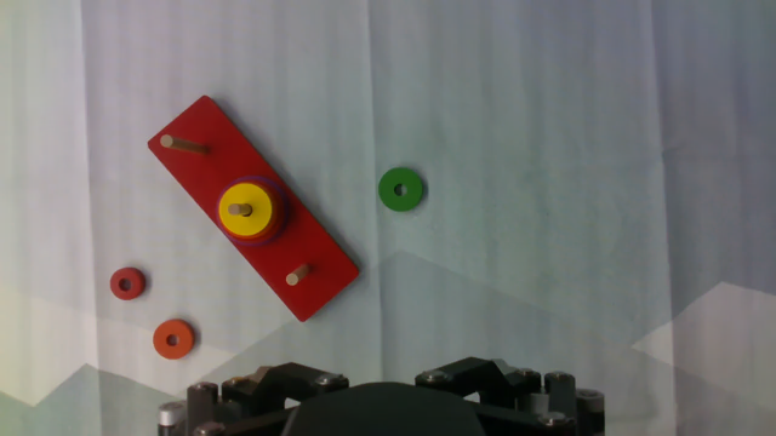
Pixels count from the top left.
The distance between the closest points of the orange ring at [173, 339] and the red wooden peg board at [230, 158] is 66 millimeters.
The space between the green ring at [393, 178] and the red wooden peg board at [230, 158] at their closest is 47 millimeters.
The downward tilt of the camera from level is 89°.
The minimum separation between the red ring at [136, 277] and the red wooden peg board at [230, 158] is 68 millimeters.
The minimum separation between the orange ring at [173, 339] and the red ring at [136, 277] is 28 millimeters.
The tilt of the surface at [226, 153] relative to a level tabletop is 2°.
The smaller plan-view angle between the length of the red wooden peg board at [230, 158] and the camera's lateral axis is 49°.
